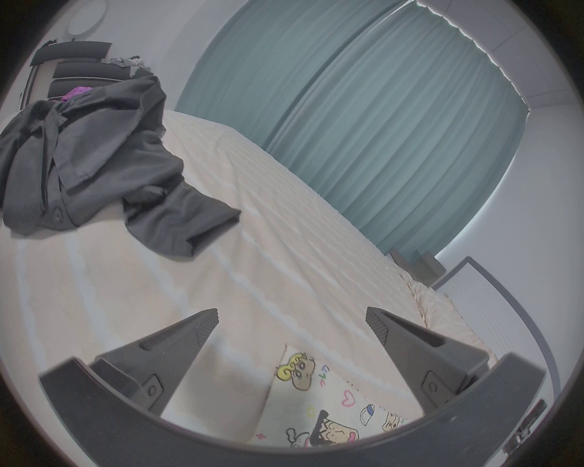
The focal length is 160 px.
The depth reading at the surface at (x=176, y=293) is 12.9 centimeters.
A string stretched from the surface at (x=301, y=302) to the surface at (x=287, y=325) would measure 4.9 centimeters.
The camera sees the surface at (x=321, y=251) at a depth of 39.4 centimeters.
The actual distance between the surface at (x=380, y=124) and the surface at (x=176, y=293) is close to 142.3 centimeters.
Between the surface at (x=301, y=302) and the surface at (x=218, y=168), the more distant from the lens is the surface at (x=218, y=168).
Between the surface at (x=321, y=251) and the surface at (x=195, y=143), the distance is 50.7 centimeters.
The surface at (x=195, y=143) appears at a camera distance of 41.2 centimeters.
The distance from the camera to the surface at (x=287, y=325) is 17.9 centimeters.
